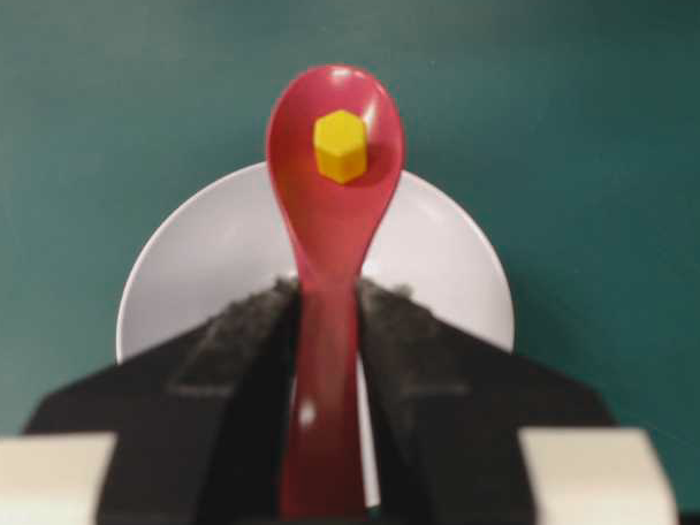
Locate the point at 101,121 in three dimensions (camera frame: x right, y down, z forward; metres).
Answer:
(-0.145, -0.082, 0.436)

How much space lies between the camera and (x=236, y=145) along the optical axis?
0.423 metres

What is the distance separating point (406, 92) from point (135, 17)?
185 mm

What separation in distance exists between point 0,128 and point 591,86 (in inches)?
13.56

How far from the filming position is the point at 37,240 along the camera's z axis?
1.296ft

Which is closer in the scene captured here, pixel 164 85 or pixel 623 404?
pixel 623 404

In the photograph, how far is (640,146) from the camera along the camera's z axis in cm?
41.1

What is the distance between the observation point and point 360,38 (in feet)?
1.520

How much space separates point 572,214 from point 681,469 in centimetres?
13.6

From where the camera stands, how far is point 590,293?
14.47 inches

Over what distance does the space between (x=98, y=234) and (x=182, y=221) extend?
3.79 inches

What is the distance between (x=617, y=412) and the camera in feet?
1.106

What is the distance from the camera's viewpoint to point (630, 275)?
0.371 metres

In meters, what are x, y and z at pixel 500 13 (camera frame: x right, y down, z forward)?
(0.093, -0.155, 0.470)

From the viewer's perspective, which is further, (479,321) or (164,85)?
(164,85)

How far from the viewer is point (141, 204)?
0.405 meters

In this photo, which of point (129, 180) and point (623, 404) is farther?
point (129, 180)

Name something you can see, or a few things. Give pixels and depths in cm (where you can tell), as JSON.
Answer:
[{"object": "tiny yellow hexagonal block", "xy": [341, 144]}, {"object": "large white bowl", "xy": [448, 265], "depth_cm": 32.2}, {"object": "glossy pinkish-red spoon", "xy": [331, 207]}]
